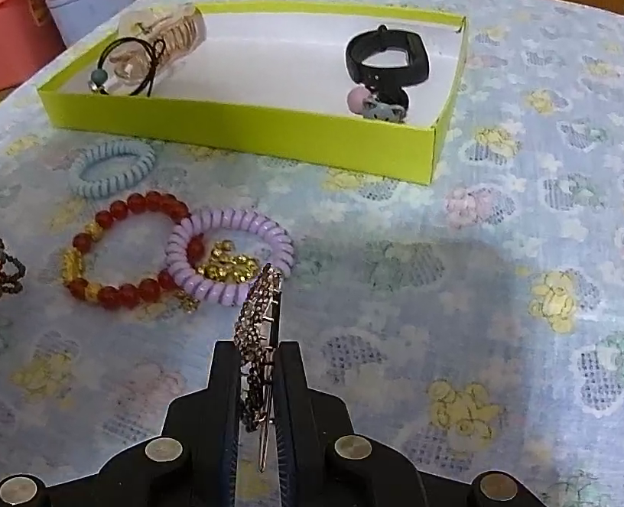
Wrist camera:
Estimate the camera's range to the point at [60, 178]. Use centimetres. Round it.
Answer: Around 26 centimetres.
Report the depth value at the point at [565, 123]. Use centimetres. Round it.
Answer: Roughly 25 centimetres.
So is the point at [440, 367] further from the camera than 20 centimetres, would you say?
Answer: No
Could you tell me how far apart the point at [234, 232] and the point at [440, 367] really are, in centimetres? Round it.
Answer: Roughly 11 centimetres in a straight line.
